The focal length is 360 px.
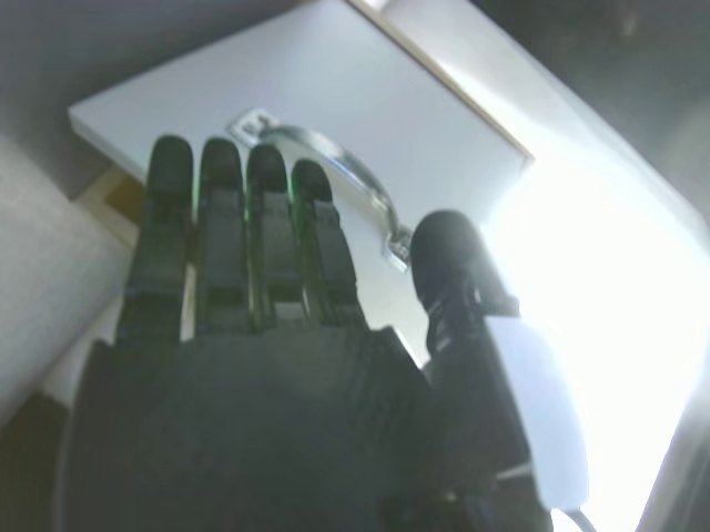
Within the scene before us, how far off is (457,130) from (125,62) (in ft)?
0.941

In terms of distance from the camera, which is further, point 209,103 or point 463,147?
point 463,147

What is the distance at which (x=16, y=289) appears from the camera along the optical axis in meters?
0.241

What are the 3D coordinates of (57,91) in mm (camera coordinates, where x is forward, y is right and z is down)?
(173, -156, -101)

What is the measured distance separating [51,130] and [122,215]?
0.070 metres

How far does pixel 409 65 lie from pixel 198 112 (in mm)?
246

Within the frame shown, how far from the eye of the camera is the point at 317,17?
332 mm

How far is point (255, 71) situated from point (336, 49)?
102 mm

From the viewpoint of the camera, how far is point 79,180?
22.8cm

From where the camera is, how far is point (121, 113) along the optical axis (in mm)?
194

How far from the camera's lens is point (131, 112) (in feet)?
0.646

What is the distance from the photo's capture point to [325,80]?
0.299 meters

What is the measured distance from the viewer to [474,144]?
0.359 meters

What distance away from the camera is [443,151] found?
335 mm

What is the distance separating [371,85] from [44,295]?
1.101ft

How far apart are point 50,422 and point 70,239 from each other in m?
0.269

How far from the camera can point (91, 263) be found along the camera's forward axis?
314 millimetres

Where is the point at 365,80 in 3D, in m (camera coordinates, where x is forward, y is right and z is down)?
(0.324, 0.008, -0.191)

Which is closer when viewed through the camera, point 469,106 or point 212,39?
point 212,39

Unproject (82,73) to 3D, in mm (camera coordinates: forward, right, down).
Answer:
(179, -147, -114)
